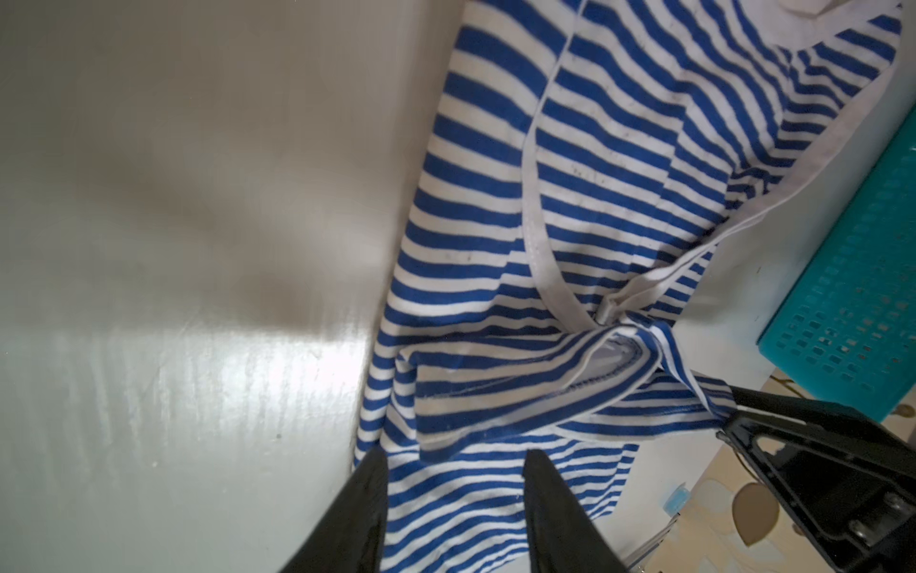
For alignment with the cloth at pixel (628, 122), what lateral step should the arm take? Use inches. Tell me briefly. -> Around 2.6 in right.
Along the line the hand is pointing, how far ahead of the fingertips does the cloth lie? Use inches. Answer in a sentence. -> I'd say 3.0 in.
